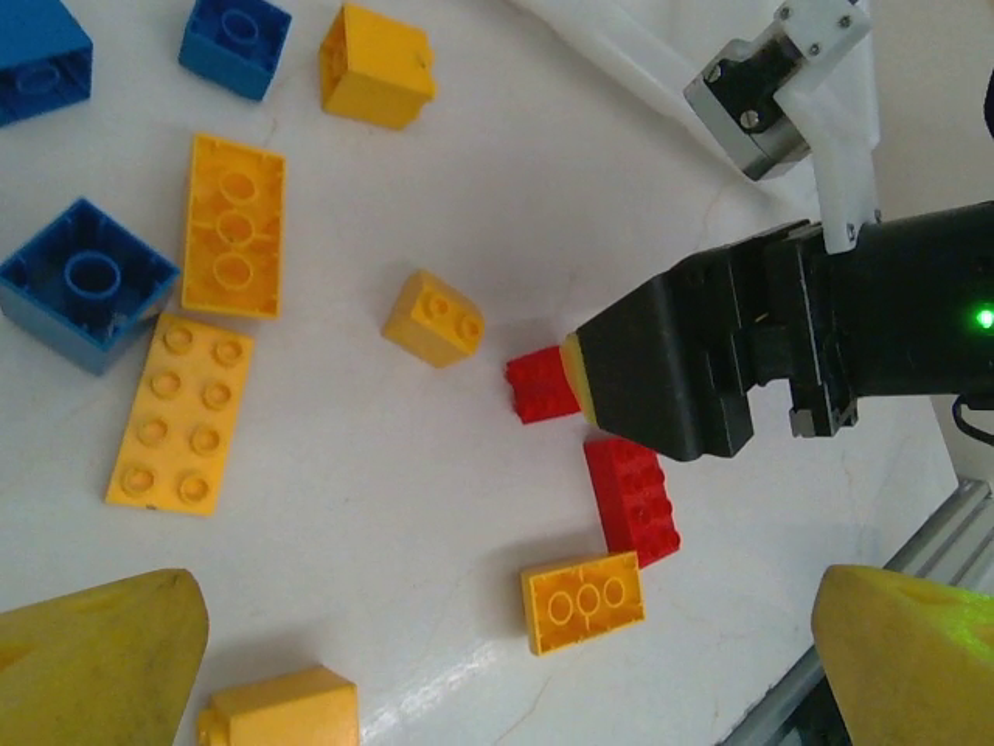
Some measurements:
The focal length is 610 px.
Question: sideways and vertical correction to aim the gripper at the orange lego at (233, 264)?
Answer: Roughly 94 mm to the left and 14 mm up.

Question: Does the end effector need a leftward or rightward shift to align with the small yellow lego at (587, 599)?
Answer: I'm going with right.

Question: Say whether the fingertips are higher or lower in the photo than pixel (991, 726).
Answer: The fingertips are higher in the photo.

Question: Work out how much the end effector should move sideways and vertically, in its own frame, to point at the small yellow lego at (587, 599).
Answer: To center the small yellow lego at (587, 599) on the tool axis, the gripper moves 37 mm to the right and 135 mm down.

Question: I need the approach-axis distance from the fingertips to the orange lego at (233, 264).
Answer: 136 mm along the approach axis.

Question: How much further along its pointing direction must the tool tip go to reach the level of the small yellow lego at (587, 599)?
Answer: Looks like 130 mm.

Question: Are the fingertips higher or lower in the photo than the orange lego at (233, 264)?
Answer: In the photo, the fingertips appear lower than the orange lego at (233, 264).

